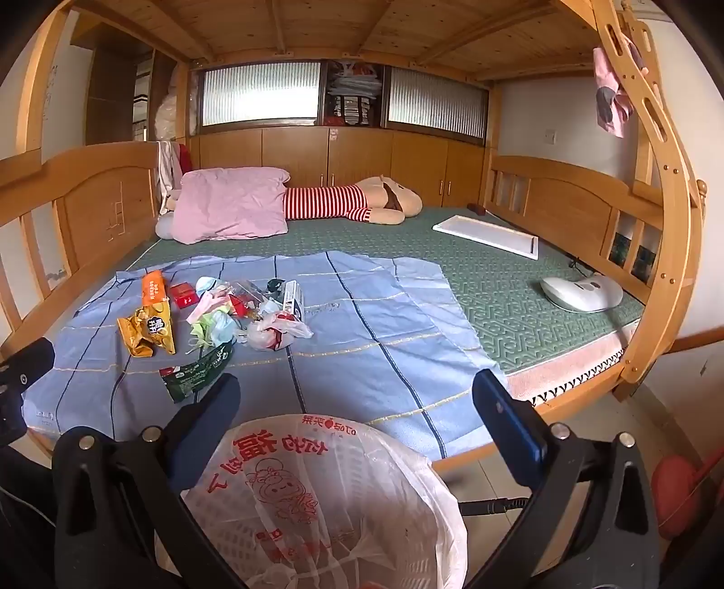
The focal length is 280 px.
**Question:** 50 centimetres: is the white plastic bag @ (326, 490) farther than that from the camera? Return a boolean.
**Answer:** false

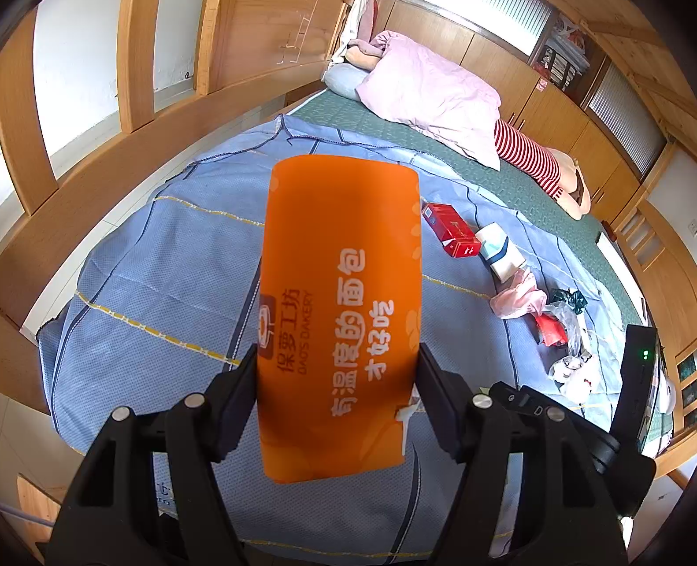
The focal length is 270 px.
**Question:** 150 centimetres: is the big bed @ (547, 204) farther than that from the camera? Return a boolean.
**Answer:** false

